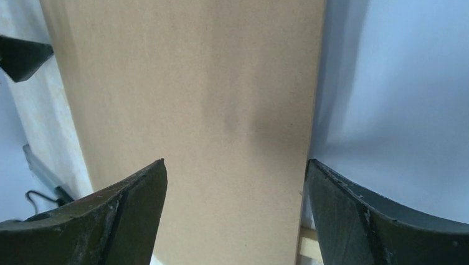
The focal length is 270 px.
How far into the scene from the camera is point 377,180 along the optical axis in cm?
13.9

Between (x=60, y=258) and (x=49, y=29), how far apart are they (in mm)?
395

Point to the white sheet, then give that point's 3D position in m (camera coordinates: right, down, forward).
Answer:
(415, 88), at (0.080, -0.019, 0.114)

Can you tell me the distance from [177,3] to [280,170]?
137 mm

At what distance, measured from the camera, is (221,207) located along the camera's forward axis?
23.8 centimetres

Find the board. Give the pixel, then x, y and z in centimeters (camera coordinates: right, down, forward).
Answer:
(192, 88), at (-3.3, -3.4, 21.1)

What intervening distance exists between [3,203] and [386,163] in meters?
0.941

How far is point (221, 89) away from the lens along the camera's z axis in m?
0.191

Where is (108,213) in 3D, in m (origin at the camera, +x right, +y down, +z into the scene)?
(-0.039, 0.025, 0.084)

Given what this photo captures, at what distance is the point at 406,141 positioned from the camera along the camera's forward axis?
0.406 ft

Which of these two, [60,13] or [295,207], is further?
[60,13]

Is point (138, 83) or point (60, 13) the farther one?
point (60, 13)

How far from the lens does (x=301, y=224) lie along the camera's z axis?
185 mm

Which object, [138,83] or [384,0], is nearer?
[384,0]

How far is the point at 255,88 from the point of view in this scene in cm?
17.1

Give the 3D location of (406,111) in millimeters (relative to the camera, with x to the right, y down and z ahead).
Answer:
(79, -10, 120)

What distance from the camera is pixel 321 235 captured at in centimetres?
12.1

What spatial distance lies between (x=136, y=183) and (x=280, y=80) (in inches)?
3.82

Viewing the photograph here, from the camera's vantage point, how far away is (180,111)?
232 mm
